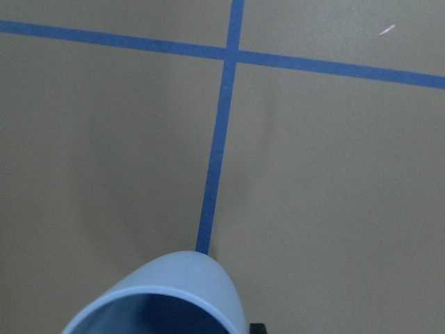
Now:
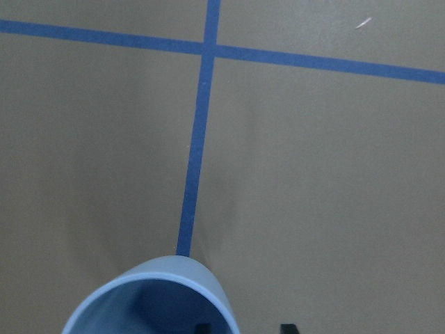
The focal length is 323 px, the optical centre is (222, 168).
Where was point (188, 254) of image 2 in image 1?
[206, 253]
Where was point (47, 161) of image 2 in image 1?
[76, 160]
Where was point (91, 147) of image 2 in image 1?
[117, 148]
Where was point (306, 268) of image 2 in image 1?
[323, 272]
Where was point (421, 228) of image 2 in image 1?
out of view
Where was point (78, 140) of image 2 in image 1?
[105, 141]
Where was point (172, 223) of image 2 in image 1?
[191, 222]
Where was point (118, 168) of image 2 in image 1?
[142, 168]
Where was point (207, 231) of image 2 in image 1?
[226, 232]
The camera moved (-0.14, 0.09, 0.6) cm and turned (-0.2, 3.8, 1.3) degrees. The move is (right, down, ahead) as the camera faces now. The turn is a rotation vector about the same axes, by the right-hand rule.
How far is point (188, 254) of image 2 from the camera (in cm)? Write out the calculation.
Match in image 1: (206, 253)
Lens distortion: small
Corrected for the turn = (206, 253) rotated by (0.2, -3.8, -1.3) degrees = (186, 253)
Parallax in x = 186 − 188 = -2 px, too small to triangulate
Depth by eye ≈ 25.8 cm
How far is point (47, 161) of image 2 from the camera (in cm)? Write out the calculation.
Match in image 1: (76, 160)
Lens distortion: small
Corrected for the turn = (76, 160) rotated by (0.2, -3.8, -1.3) degrees = (49, 162)
Parallax in x = 49 − 47 = 2 px, too small to triangulate
Depth by eye ≈ 25.8 cm
